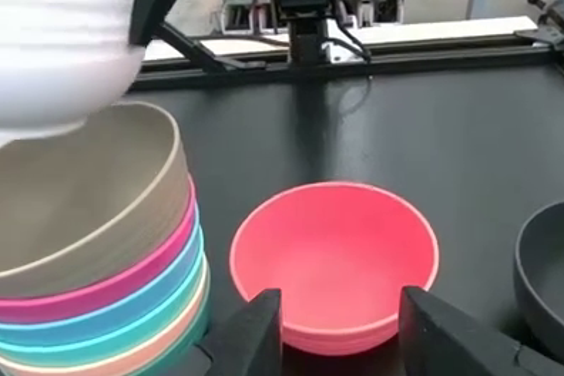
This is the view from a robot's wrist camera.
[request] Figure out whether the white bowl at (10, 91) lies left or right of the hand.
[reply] Left.
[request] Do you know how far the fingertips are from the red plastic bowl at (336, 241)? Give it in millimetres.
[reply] Approximately 288 mm.
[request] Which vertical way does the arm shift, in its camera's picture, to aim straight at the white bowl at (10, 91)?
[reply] Up.
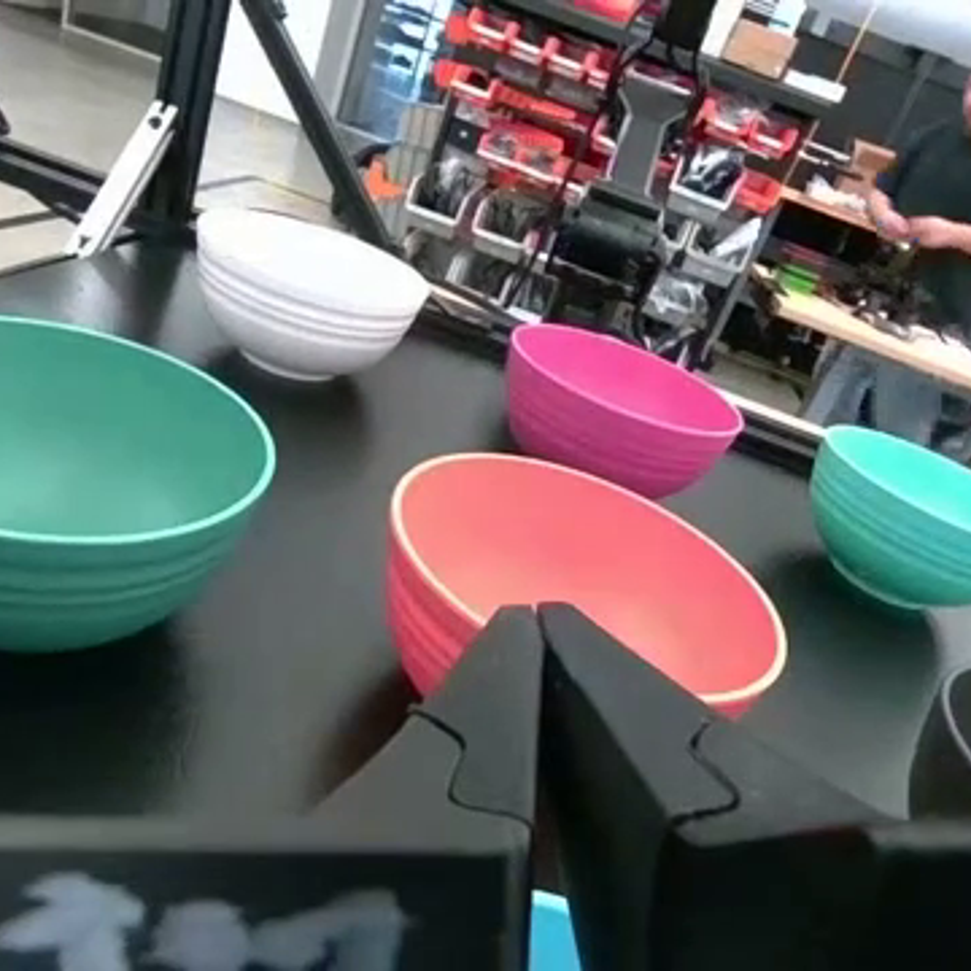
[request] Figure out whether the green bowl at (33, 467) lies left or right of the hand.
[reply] Left.
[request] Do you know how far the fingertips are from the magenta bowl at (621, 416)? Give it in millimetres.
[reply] Approximately 369 mm.
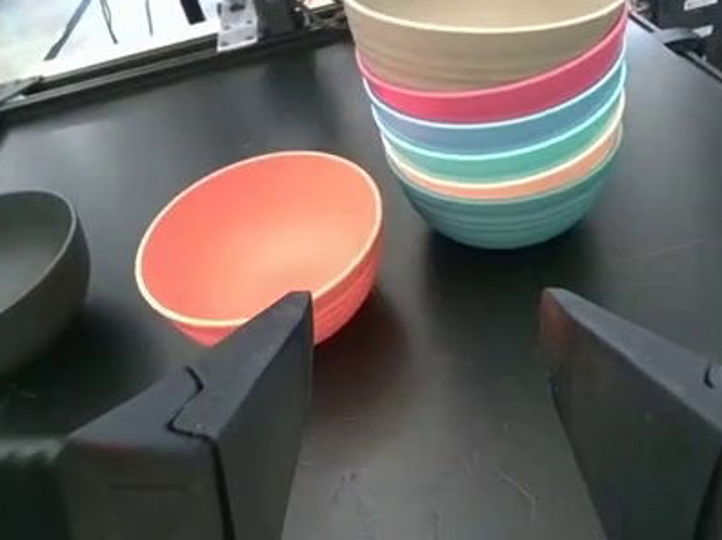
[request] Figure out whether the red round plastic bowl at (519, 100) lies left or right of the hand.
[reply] Right.
